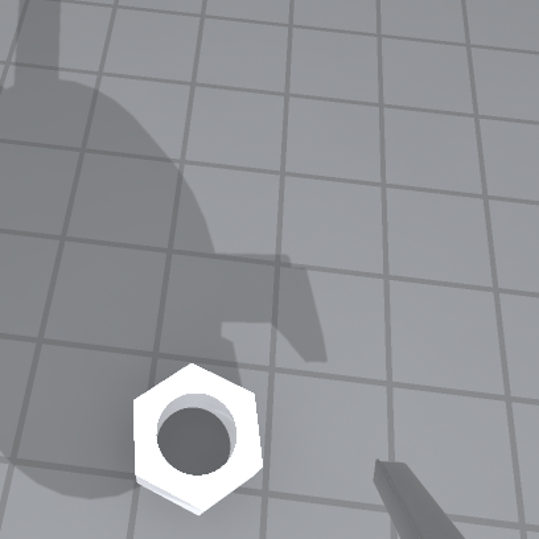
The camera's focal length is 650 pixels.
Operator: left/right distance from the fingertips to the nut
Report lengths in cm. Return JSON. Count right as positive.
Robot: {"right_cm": 1.3}
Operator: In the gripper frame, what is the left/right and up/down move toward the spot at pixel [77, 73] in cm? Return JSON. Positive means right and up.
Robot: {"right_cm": -3.4, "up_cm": 8.5}
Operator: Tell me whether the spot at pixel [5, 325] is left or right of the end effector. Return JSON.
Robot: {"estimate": "left"}
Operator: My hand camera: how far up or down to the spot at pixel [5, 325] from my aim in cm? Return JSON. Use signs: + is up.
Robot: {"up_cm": 1.2}
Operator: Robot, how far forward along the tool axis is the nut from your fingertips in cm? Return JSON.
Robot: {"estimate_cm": 2.9}
